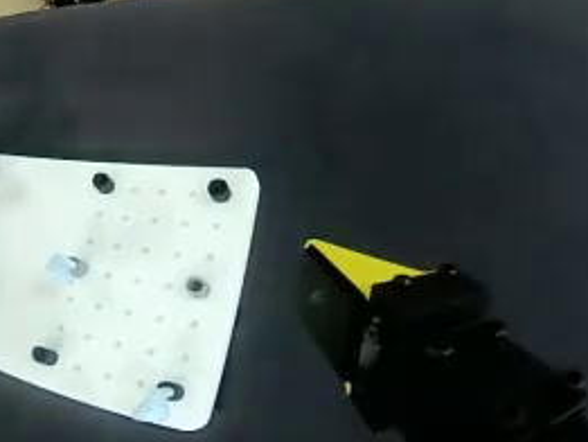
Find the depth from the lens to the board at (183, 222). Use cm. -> 28.7 cm
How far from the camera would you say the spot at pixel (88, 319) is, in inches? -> 10.4 in
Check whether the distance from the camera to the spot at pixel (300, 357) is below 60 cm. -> Yep
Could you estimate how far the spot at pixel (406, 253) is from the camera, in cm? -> 27.0 cm
